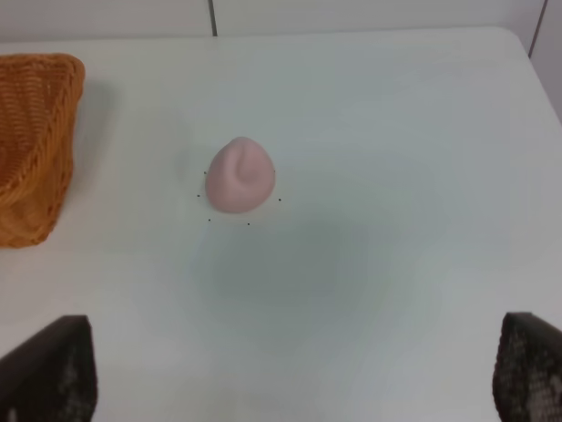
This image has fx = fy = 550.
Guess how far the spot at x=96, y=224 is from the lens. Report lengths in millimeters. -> 485 millimeters.
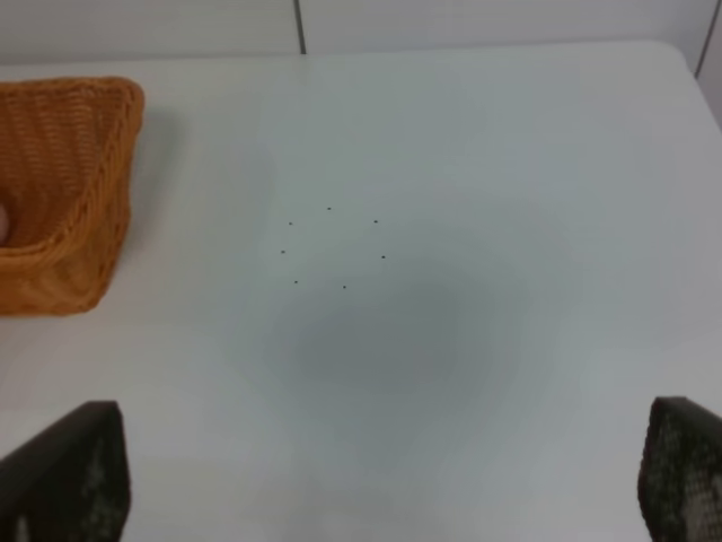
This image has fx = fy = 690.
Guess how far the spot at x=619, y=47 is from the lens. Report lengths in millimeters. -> 681 millimeters.
